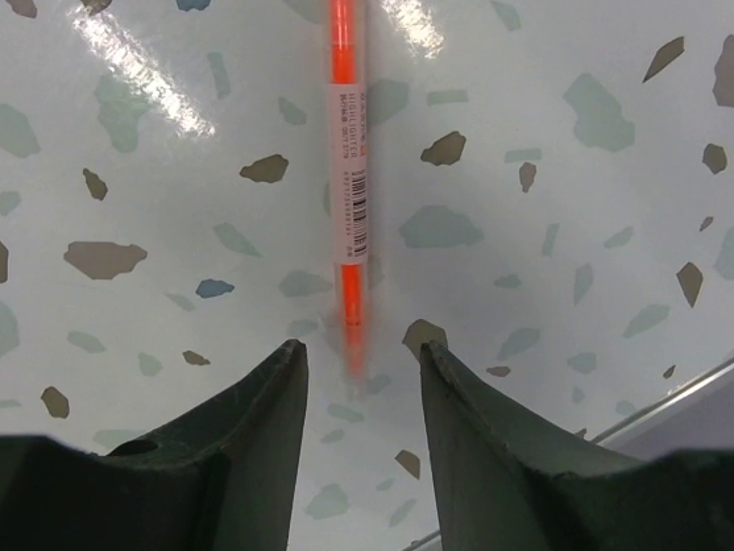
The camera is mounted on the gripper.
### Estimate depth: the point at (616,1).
12.8 centimetres

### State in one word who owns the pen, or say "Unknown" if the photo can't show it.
Unknown

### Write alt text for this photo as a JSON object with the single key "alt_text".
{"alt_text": "An orange highlighter with a barcode label lies on a speckled white surface, with two dark gripper fingers in the foreground."}

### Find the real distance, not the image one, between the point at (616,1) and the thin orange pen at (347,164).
7.7 centimetres

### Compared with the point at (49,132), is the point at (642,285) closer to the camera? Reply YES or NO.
NO

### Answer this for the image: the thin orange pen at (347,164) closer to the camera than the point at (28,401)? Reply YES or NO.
YES

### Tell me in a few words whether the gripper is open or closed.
It's open

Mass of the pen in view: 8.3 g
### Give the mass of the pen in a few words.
8.3 g

